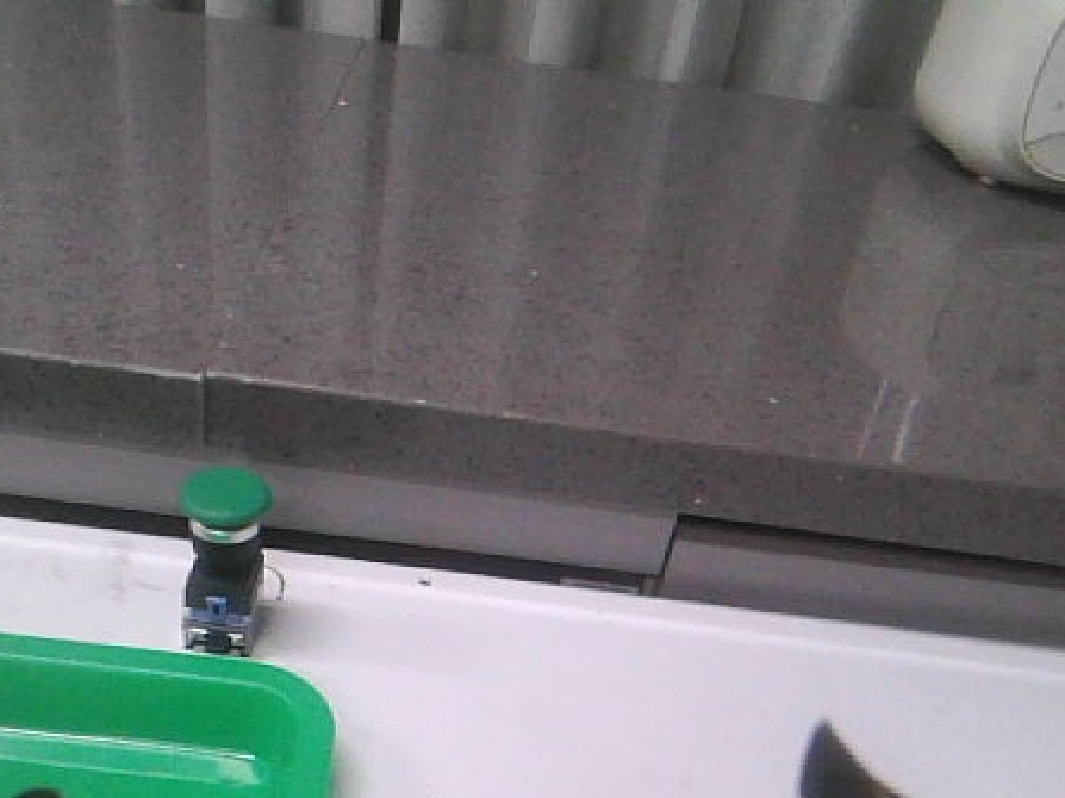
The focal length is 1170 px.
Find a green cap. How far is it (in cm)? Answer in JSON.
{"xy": [227, 499], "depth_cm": 48.1}
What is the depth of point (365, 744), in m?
0.48
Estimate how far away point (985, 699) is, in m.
0.55
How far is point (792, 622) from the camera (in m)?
0.58
